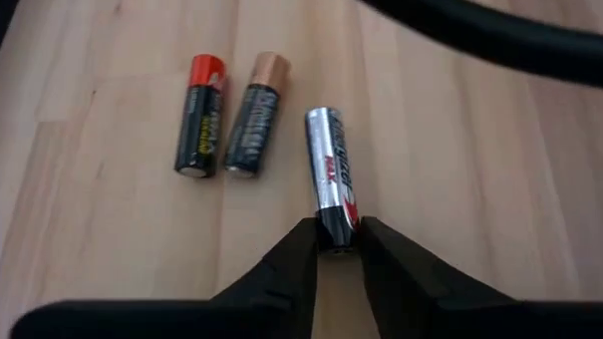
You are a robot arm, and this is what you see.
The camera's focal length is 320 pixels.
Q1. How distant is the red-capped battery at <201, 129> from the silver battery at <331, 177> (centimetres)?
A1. 5.1 cm

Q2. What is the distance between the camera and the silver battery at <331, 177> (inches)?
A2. 4.0 in

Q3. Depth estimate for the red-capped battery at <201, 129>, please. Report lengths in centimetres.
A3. 11.8 cm

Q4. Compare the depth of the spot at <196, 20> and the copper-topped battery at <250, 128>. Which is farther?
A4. The spot at <196, 20>

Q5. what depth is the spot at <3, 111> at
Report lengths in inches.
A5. 6.0 in

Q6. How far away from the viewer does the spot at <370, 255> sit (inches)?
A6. 3.6 in

